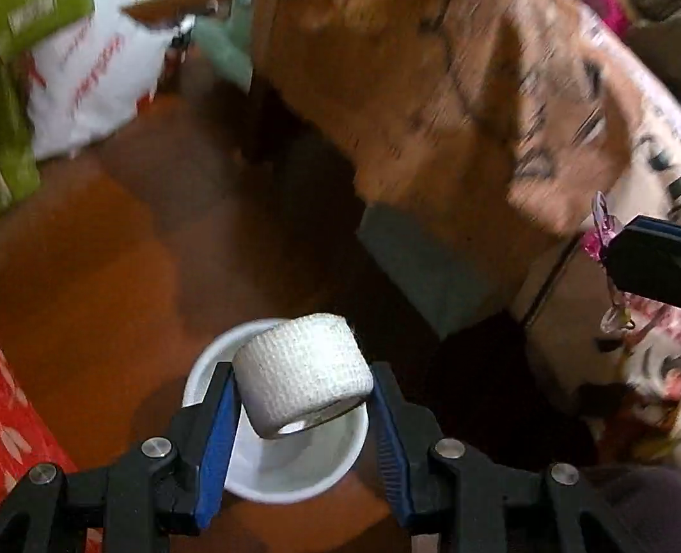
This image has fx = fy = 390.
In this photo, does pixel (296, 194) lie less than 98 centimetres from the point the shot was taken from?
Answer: Yes.
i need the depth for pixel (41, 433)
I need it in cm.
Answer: Close to 36.9 centimetres.
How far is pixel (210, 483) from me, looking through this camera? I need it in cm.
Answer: Roughly 7.2 centimetres from the viewpoint.
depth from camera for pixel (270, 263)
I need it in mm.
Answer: Approximately 624 millimetres.
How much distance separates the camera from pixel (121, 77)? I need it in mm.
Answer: Somewhere near 558 millimetres.
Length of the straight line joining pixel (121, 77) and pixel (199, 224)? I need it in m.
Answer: They're about 0.321 metres apart.
